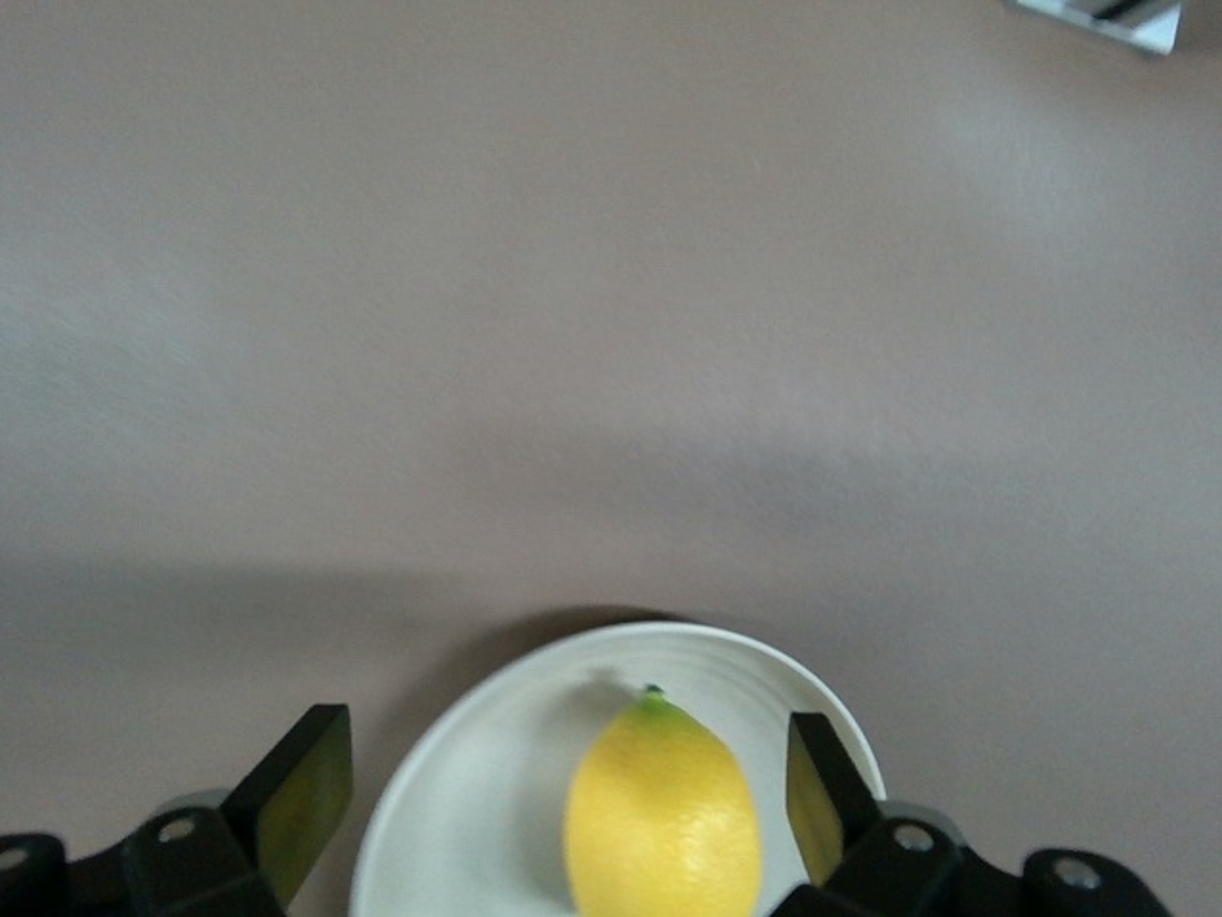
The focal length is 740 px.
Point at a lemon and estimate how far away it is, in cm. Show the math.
Pixel: (659, 816)
Endpoints: (568, 801), (753, 801)
Size in the image = 753 - 568 = 185 px
Actual size ≈ 6.1 cm
Depth = focal length · actual size / size in the image = 740 · 6.1 / 185 = 24.4 cm
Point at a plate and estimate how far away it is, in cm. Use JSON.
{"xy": [464, 839], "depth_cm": 26.3}
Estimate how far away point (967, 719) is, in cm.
31.8
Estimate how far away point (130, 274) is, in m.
0.235
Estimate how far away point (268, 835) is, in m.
0.115
